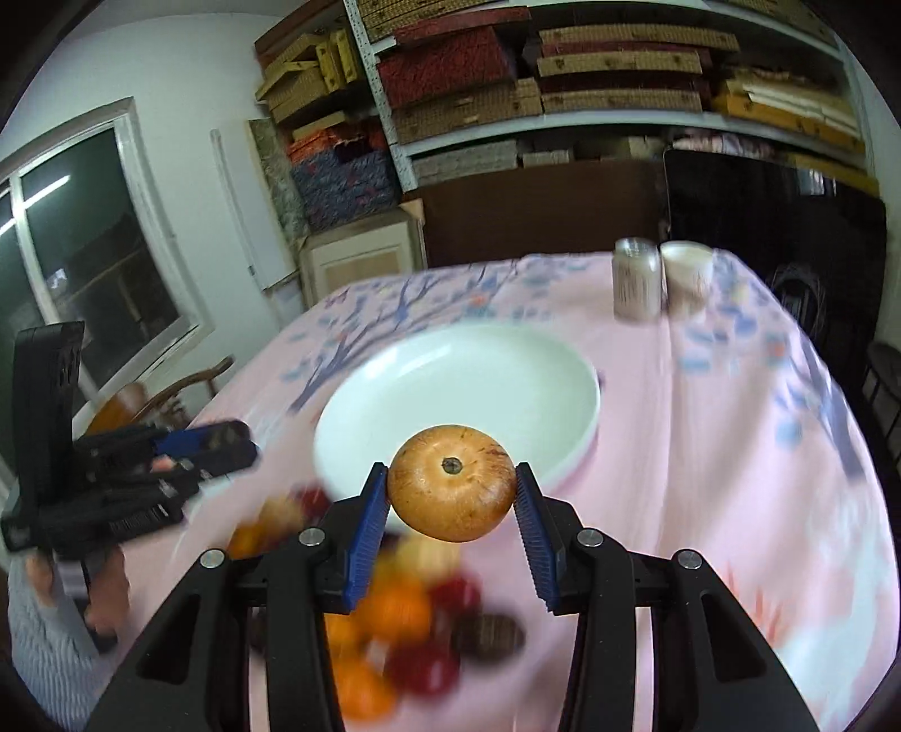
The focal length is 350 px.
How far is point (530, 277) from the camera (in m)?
0.543
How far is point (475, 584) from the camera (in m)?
0.184
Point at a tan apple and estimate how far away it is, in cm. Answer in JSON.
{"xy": [450, 483], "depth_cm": 10.7}
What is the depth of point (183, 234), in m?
0.962
